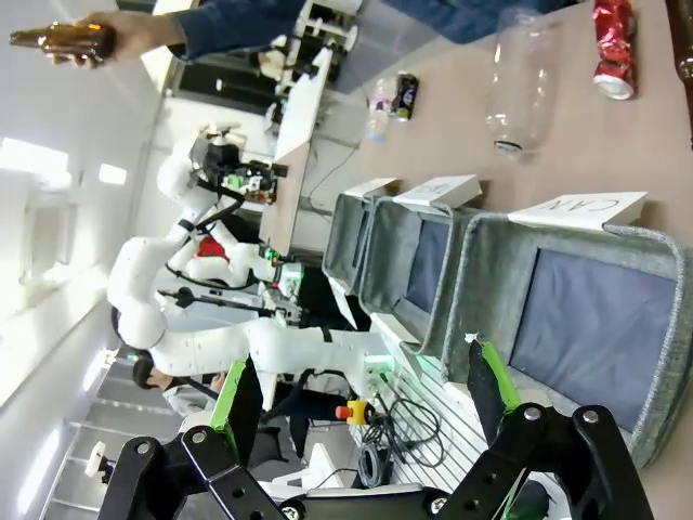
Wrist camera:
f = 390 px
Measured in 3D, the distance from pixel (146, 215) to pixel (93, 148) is 190 cm.
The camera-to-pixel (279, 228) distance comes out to 236 cm.
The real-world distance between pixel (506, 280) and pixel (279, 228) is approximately 199 cm.
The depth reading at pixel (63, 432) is 257 cm.
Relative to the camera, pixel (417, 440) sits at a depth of 87 cm.
